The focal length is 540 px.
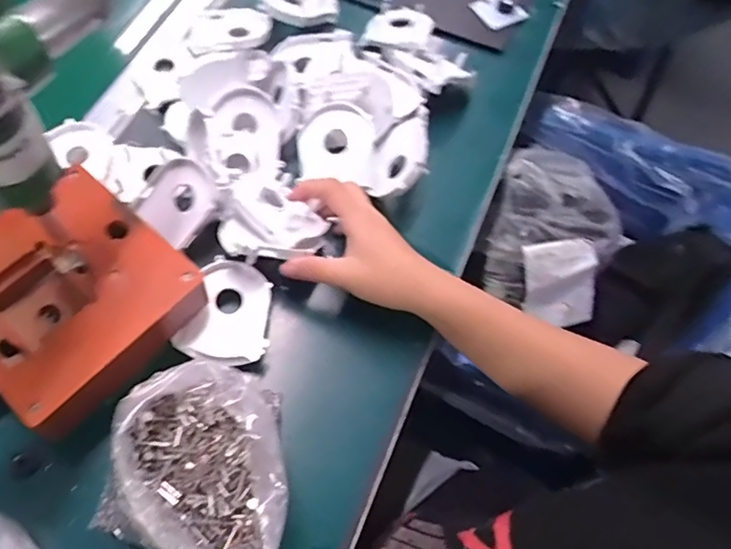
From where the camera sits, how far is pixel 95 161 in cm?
46.3

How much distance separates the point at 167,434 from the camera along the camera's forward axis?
1.000 feet

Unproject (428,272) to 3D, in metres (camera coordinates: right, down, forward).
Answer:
(0.044, -0.001, 0.419)

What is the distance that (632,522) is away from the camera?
24.8 centimetres

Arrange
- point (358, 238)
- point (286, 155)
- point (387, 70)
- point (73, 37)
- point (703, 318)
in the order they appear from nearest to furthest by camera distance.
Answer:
1. point (73, 37)
2. point (358, 238)
3. point (286, 155)
4. point (387, 70)
5. point (703, 318)

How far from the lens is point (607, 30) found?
98.0 cm

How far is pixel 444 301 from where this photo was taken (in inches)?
16.41

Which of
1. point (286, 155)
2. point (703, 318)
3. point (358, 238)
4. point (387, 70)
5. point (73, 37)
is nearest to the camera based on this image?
point (73, 37)

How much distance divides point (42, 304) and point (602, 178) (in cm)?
74.6

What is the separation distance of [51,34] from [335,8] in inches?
15.71

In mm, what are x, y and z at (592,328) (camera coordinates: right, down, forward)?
(300, 75, 789)

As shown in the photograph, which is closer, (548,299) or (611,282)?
(548,299)

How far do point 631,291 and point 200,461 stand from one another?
63.1 centimetres

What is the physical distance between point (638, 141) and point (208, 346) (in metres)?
0.65

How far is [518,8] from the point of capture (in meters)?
0.64

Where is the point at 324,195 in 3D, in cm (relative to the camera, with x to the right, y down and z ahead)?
(-3.4, -6.1, 42.2)

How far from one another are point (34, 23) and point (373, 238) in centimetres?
25.7

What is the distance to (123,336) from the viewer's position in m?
0.35

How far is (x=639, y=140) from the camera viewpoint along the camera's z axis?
0.79 m

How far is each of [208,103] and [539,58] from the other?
1.182ft

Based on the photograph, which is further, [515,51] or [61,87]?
[61,87]

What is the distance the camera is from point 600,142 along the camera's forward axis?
0.79 metres

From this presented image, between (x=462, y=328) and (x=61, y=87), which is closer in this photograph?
(x=462, y=328)
